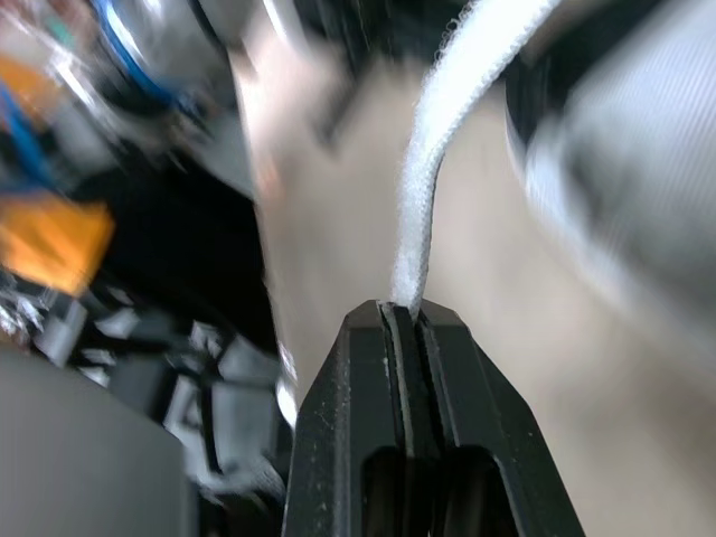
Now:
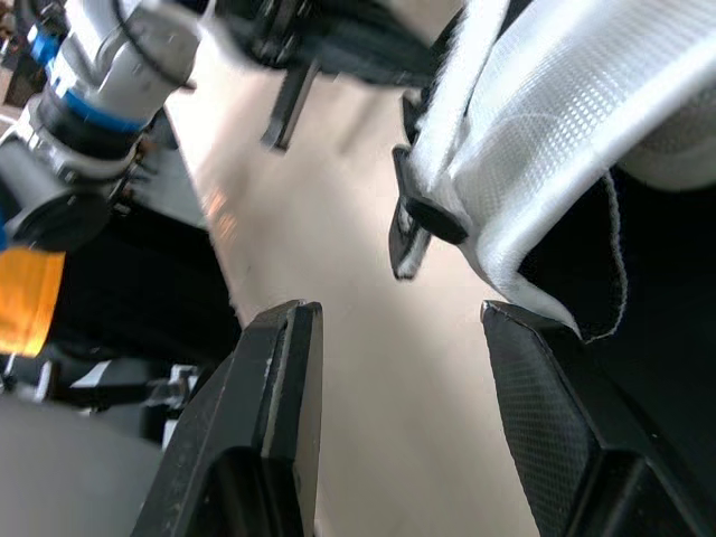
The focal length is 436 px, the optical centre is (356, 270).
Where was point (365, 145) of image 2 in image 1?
hidden
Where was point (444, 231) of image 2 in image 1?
moved
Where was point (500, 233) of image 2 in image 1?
moved
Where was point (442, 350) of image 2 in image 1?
hidden
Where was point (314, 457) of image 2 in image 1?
on the gripper
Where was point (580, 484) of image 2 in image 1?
on the gripper
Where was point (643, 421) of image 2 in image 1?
on the gripper
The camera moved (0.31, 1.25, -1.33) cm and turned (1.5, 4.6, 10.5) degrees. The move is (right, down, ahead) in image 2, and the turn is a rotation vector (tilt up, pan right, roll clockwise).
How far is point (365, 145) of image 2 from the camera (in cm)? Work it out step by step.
Same point in image 1: hidden, so can't triangulate
Estimated depth ≈ 22.6 cm
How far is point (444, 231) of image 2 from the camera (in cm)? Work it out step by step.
Same point in image 1: it moved, so can't triangulate
Estimated depth ≈ 9.3 cm
